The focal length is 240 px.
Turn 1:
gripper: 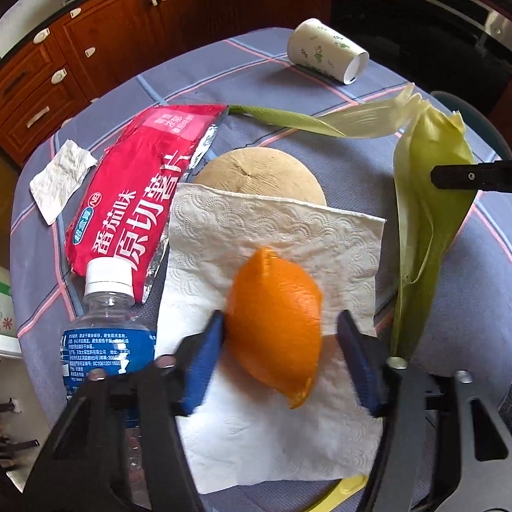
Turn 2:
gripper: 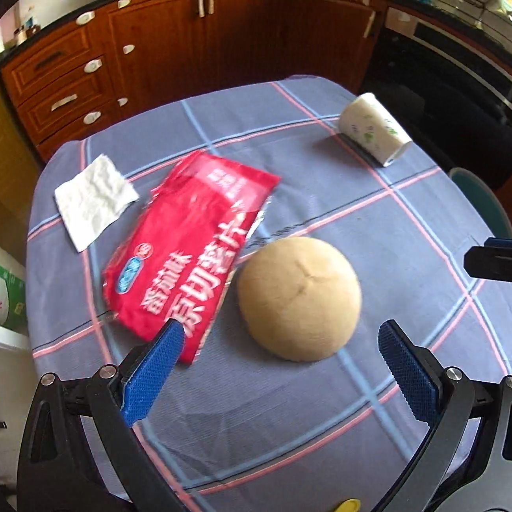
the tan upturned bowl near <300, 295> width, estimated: 0.090 m
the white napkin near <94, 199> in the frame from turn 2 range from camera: 0.208 m
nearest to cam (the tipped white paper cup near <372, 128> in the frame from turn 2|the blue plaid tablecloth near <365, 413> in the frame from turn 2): the blue plaid tablecloth
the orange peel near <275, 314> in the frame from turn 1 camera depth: 0.098 m
